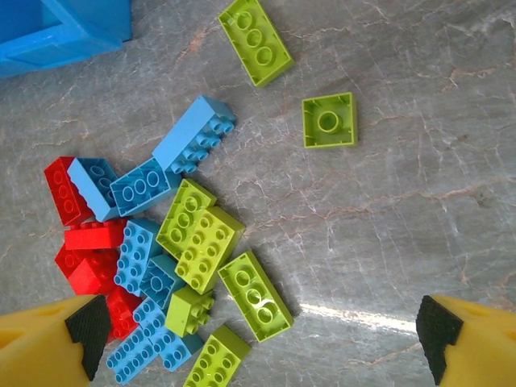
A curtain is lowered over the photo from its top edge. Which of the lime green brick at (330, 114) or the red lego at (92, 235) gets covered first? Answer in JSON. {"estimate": "the lime green brick"}
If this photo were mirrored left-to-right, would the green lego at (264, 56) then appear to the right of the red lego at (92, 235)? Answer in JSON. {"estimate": "no"}
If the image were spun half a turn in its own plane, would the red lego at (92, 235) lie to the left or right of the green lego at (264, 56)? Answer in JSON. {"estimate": "right"}
